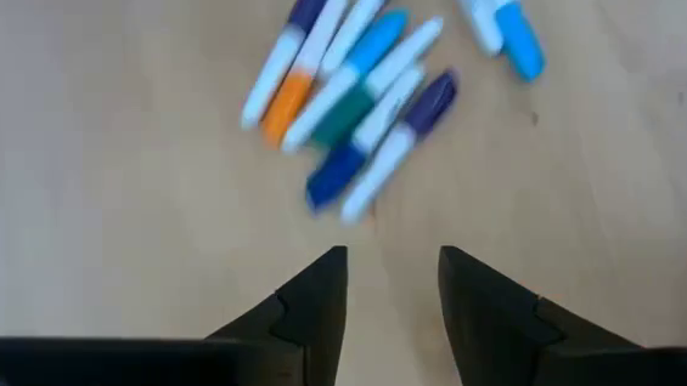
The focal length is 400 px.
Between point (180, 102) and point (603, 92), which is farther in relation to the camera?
point (180, 102)

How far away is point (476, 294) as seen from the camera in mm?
85

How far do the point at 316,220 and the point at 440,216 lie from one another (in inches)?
2.41

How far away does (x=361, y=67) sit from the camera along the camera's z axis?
0.645 feet

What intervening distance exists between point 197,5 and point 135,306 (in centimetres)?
16.6

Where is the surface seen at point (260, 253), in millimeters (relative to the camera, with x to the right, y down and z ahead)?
(-41, 30, 199)

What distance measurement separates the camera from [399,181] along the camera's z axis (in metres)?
0.196

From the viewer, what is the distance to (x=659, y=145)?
0.602 ft

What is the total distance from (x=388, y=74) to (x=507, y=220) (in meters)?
0.092

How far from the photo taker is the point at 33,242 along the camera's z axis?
8.49 inches

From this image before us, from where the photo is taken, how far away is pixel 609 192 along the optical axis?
183 mm

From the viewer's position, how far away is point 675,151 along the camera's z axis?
0.598 feet

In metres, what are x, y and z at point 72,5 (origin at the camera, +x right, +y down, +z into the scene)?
(-0.157, -0.109, 0.233)

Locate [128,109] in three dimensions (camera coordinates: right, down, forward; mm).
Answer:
(-118, -46, 220)

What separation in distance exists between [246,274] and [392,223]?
77mm

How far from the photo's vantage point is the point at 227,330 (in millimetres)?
63

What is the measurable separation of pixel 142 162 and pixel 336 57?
11.7cm

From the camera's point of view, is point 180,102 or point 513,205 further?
point 180,102

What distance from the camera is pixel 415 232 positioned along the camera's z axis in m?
0.191
